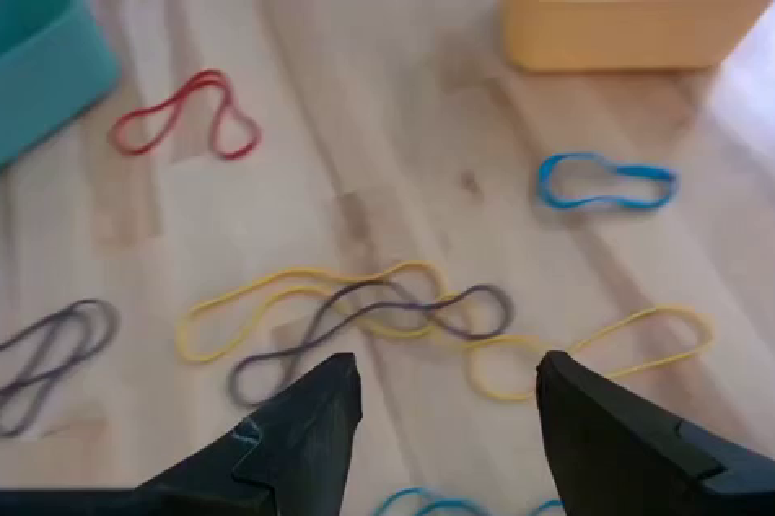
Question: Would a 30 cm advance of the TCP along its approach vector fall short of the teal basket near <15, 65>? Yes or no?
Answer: no

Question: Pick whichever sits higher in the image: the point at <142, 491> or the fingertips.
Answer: the fingertips

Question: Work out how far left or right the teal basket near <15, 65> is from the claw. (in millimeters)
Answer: left by 231 mm

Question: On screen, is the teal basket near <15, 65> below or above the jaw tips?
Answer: above

